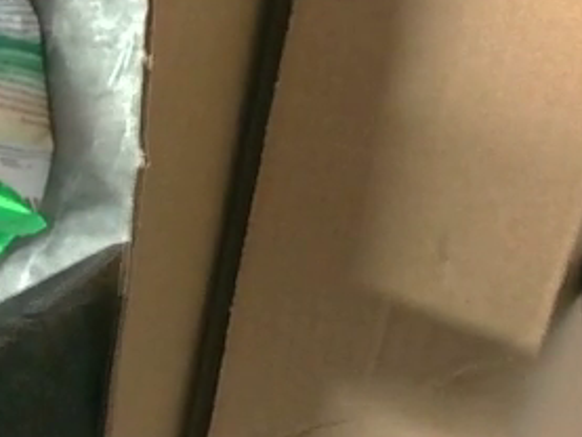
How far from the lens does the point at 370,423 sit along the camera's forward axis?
151mm

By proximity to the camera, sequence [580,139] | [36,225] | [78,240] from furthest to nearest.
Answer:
1. [78,240]
2. [36,225]
3. [580,139]

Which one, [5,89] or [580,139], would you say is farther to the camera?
[5,89]

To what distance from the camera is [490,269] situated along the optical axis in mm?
134

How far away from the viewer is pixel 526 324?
0.134 m

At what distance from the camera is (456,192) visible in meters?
0.134

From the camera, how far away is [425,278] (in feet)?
0.458

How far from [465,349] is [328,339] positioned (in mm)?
25

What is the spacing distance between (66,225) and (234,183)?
1.406 ft

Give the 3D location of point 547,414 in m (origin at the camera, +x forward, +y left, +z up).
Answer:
(0.160, -0.050, -0.039)

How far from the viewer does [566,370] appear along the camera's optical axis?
0.520 ft

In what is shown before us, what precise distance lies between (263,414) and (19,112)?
392 millimetres

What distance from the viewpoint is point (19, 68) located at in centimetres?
51.4

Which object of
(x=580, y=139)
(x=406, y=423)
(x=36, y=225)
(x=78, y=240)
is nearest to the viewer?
(x=580, y=139)

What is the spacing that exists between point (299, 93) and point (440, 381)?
0.182 feet

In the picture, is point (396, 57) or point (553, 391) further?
point (553, 391)

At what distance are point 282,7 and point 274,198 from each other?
34 millimetres

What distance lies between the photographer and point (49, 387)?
0.385 ft

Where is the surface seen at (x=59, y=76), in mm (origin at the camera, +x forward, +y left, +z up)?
(542, 146, 91)

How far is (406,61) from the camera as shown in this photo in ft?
0.436

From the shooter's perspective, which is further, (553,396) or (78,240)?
(78,240)

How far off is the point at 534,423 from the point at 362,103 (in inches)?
2.68

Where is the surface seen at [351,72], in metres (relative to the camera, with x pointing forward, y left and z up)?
(0.138, -0.010, 0.025)
